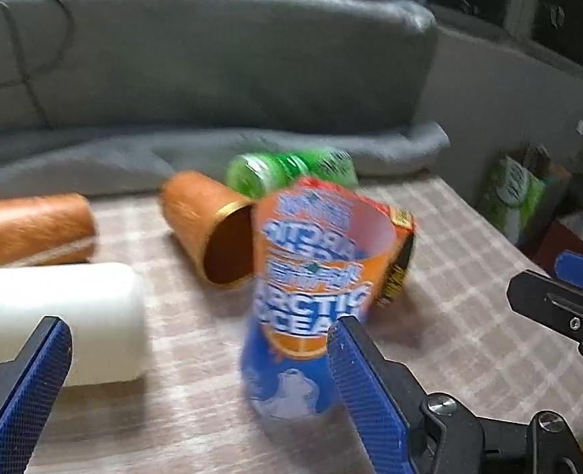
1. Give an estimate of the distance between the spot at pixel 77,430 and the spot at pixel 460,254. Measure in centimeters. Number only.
37.9
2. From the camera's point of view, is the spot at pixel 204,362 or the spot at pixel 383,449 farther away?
spot at pixel 204,362
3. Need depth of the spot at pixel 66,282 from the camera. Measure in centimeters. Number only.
19.3
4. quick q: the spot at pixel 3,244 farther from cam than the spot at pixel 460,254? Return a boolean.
false
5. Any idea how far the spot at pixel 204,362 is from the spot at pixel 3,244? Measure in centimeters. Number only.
15.3
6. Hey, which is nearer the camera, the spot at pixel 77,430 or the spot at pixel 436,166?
spot at pixel 77,430
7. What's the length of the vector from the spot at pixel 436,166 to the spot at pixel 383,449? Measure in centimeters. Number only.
63.8
